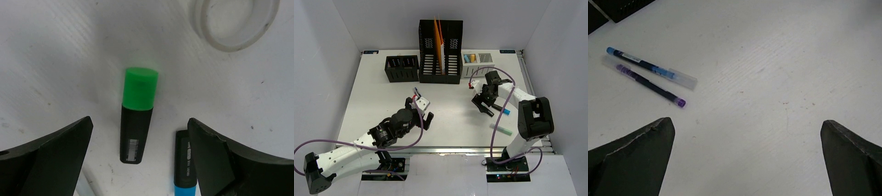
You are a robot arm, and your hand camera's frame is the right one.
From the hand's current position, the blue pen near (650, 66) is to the left.
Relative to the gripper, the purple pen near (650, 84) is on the left.
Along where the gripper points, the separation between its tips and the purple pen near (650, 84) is 15.2 centimetres.
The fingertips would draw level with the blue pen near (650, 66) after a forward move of 17.5 centimetres.
